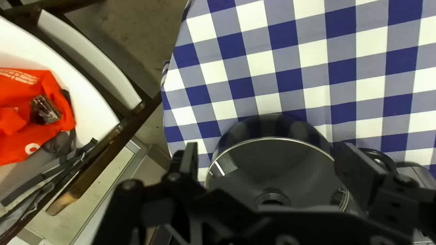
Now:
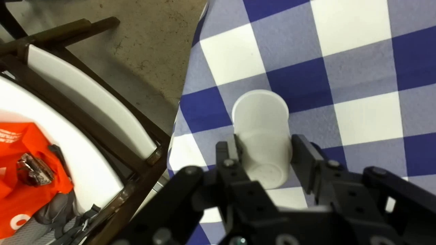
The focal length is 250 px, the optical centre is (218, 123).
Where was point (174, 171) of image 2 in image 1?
[166, 92]
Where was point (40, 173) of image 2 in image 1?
[50, 112]
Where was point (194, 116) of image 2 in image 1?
[181, 58]
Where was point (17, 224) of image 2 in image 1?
[30, 150]
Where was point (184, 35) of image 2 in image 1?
[164, 15]
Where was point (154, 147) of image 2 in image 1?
[139, 100]
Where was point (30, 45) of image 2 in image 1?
[42, 10]
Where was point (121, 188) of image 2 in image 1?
[117, 123]
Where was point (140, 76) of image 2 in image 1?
[123, 47]
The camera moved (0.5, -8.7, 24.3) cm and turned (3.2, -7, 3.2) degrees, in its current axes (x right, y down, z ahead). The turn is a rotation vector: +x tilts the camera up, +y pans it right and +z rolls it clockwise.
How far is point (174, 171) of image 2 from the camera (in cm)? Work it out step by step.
Match in image 1: (166, 92)
Lens distortion: small
Without the rotation = (166, 92) rotated by (-3.2, 7, -3.2) degrees = (196, 109)
Disparity in y = 109 − 171 = -62 px
Pixels from centre = 109 − 123 = -14 px
Depth = (focal length × move down − pixels from centre × move ahead) / disparity = (250 × (-8.7) − (-14) × 24.3) / (-62) = (-2175 − (-340.2)) / (-62) = -1834.8 / (-62) = 29.6 cm
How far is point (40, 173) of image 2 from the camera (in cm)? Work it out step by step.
Match in image 1: (50, 112)
Lens distortion: small
Without the rotation = (50, 112) rotated by (-3.2, 7, -3.2) degrees = (91, 134)
Disparity in x = 91 − 40 = 51 px
Pixels from centre = 91 − 218 = -127 px
Depth = (focal length × move right − pixels from centre × move ahead) / disparity = (250 × 0.5 − (-127) × 24.3) / 51 = (125 − (-3086.1)) / 51 = 3211.1 / 51 = 63.0 cm
